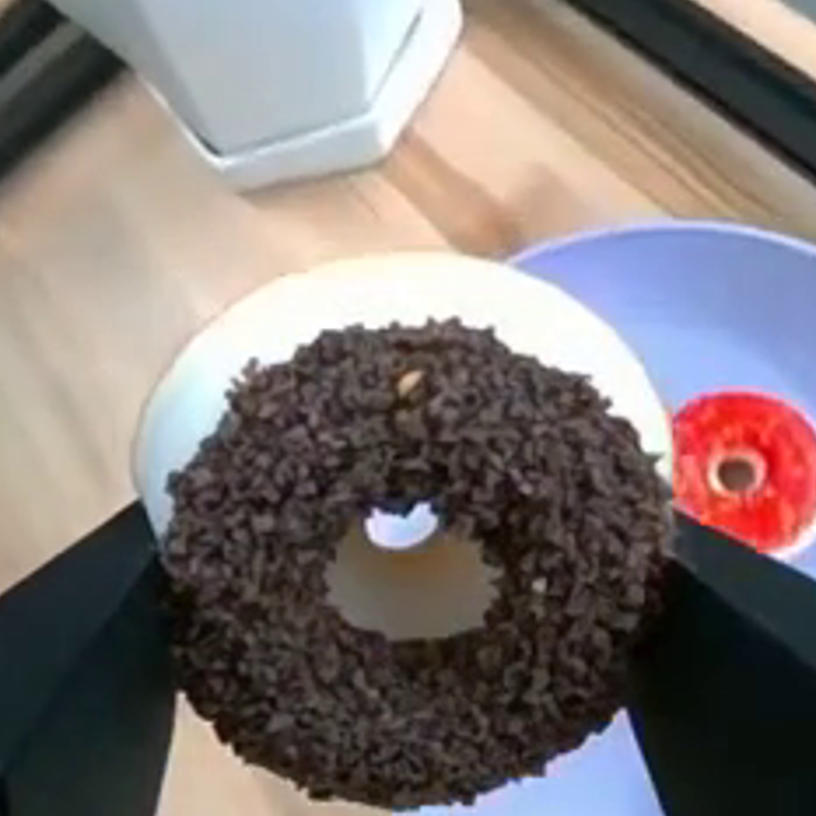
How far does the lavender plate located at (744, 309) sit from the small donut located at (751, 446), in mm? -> Around 44 mm.
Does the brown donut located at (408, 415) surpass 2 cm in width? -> yes
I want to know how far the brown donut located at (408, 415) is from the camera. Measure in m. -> Its depth is about 0.086 m.
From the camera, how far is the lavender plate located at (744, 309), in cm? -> Looks like 33.5 cm.
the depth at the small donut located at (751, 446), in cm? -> I'd estimate 31.4 cm.
